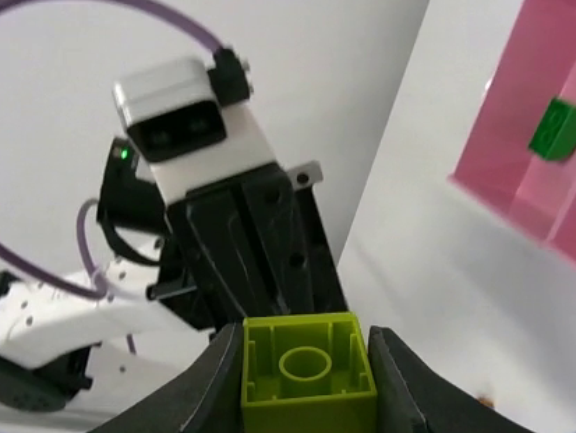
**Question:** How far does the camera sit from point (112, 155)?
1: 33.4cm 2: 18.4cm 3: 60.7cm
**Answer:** 1

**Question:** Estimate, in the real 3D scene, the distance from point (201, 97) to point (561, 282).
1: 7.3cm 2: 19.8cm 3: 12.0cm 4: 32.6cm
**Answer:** 4

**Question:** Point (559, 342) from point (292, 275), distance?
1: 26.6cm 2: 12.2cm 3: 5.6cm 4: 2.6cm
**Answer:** 1

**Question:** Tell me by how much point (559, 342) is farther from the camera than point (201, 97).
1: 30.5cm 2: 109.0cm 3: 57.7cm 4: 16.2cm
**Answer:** 4

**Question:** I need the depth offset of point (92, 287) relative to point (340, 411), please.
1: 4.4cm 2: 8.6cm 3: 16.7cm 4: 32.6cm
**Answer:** 4

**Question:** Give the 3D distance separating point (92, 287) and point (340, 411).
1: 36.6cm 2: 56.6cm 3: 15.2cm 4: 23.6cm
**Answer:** 1

